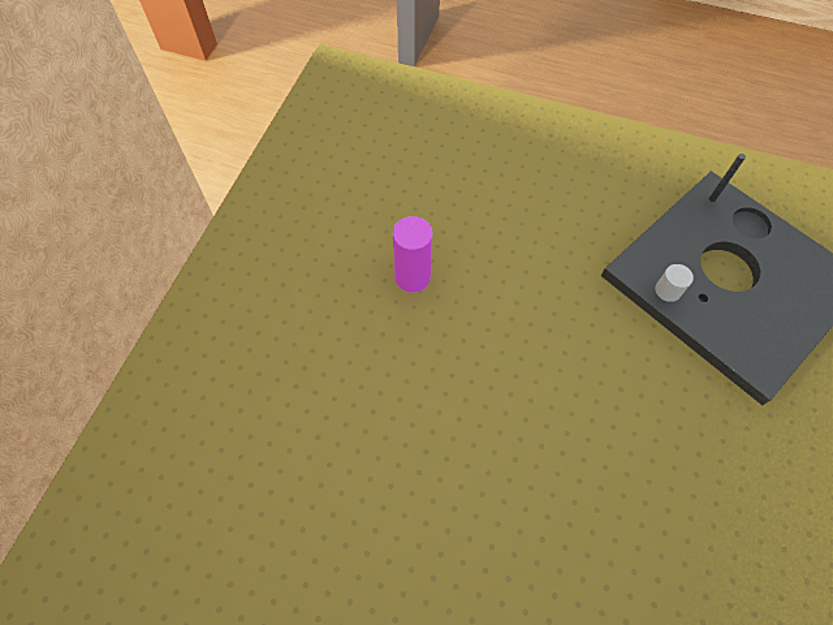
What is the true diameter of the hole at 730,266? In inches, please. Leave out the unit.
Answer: 2.1
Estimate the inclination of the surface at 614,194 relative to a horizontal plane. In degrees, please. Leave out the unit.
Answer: 0
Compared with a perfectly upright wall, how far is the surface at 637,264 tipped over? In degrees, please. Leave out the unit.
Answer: 90
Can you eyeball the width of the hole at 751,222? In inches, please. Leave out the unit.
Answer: 1.4
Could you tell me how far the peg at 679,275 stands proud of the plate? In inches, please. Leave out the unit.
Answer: 1.0
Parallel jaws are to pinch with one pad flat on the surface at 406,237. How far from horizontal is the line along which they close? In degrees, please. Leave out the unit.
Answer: 90
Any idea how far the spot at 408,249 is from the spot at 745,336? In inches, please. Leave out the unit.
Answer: 11.9
